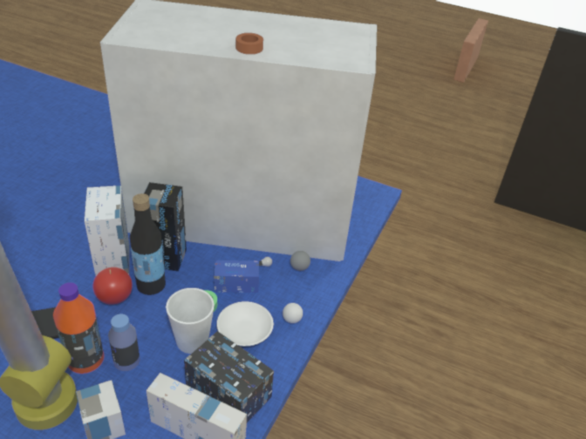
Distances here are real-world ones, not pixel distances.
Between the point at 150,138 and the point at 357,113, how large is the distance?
41.4 cm

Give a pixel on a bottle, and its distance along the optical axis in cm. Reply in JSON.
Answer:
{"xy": [146, 249], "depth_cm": 117.0}

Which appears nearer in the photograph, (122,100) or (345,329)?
(122,100)

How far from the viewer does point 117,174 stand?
155.1 cm

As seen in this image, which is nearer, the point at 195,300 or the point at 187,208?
the point at 195,300

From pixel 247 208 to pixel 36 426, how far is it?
22.51 inches

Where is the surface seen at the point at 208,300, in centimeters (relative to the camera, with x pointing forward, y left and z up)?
(113.1, 15.6, -14.9)

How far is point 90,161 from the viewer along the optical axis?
158.5cm

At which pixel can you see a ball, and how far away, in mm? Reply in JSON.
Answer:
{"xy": [300, 260], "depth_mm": 1307}

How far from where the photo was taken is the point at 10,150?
5.245ft

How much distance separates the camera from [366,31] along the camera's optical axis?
1.205 m

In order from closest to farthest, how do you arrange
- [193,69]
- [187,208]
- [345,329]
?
1. [193,69]
2. [187,208]
3. [345,329]

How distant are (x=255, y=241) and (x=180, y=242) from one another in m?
0.166

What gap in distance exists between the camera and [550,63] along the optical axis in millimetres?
2551

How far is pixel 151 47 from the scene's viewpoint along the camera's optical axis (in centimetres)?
109.1

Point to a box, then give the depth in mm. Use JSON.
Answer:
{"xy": [193, 412], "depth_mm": 954}

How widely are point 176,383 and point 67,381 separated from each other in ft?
0.678

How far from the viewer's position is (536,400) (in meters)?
2.193

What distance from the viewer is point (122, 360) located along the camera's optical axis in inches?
42.88

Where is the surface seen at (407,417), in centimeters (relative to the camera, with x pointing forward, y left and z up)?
(210.3, -39.4, -68.1)
